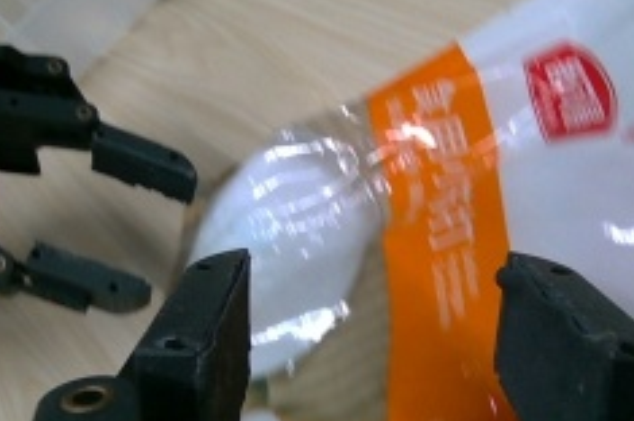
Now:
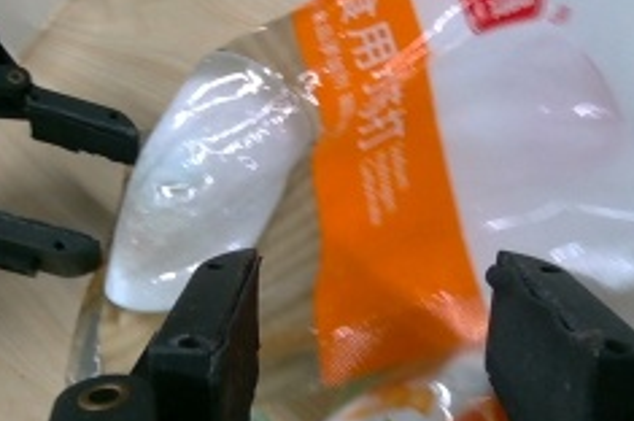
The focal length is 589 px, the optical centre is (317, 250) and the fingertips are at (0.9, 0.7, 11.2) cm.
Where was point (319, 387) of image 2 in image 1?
out of view
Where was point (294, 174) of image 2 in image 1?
[366, 264]
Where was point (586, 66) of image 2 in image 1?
out of view
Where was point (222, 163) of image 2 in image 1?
[291, 236]
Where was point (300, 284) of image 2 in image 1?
[373, 382]
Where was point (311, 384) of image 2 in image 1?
out of view
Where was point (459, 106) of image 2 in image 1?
[530, 215]
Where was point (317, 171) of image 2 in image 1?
[388, 263]
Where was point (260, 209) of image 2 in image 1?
[331, 292]
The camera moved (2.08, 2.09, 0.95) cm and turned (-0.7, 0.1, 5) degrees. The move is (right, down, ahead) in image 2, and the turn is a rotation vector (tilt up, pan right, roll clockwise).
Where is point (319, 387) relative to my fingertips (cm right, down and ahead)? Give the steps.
Same point in image 1: out of view, so can't triangulate
Estimated depth ≈ 12.1 cm
Right of the camera = (x - centre x) × depth / focal length = (319 - 317) × 12.1 / 589 = 0.0 cm
Down from the camera = (y - centre y) × depth / focal length = (387 - 250) × 12.1 / 589 = 2.8 cm
Offset = (right, down, depth) - fingertips = (0.0, 2.8, 12.1) - (0.9, 0.7, 11.2) = (-0.9, 2.1, 0.9) cm
Would the fingertips close on that exact spot? no
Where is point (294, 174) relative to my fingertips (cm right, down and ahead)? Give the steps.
Same point in image 1: (366, 264)
Lens distortion: small
Without the rotation = (366, 264) rotated by (0.7, -0.1, -5) degrees = (366, 253)
Disparity in y = 253 - 174 = 79 px
Pixels from centre = 253 - 250 = 3 px
Depth = (focal length × move down - pixels from centre × move ahead) / disparity = (589 × 2.09 - 3 × 0.95) / 79 = (1231.01 - 2.85) / 79 = 1228.16 / 79 = 15.5 cm
Right of the camera = (x - centre x) × depth / focal length = (294 - 317) × 15.5 / 589 = -0.6 cm
Down from the camera = (y - centre y) × depth / focal length = (174 - 250) × 15.5 / 589 = -2.0 cm
Offset = (right, down, depth) - fingertips = (-0.6, -2.0, 15.5) - (0.9, 0.7, 11.2) = (-1.5, -2.7, 4.3) cm
Would the fingertips close on that exact spot? no
